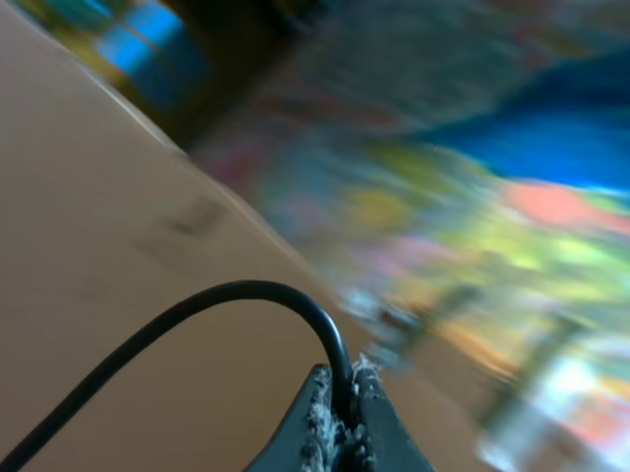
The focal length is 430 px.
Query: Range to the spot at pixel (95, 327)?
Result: 642 millimeters.
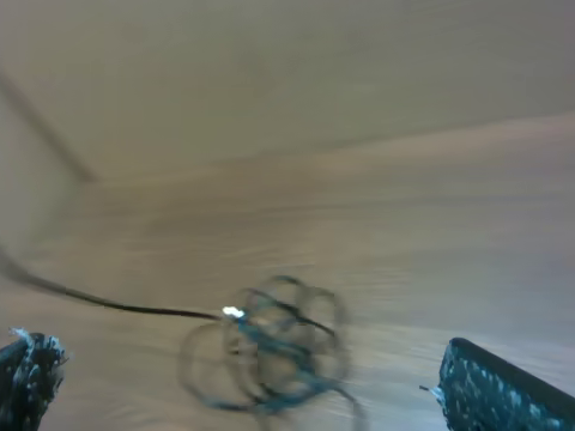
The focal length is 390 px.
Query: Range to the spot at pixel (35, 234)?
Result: 992 millimeters.
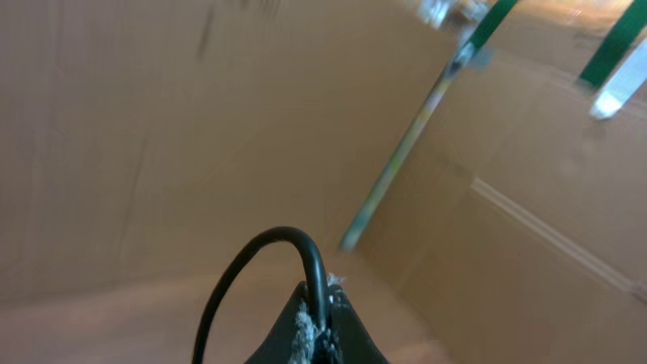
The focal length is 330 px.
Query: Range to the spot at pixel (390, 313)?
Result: 968 millimeters.
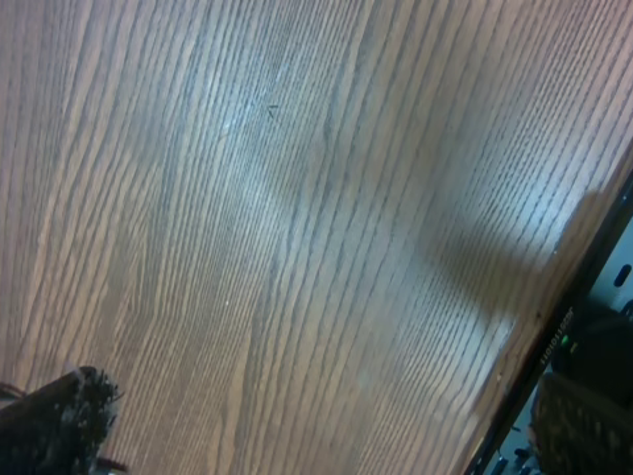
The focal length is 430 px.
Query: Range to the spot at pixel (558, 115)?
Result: 270 millimeters.
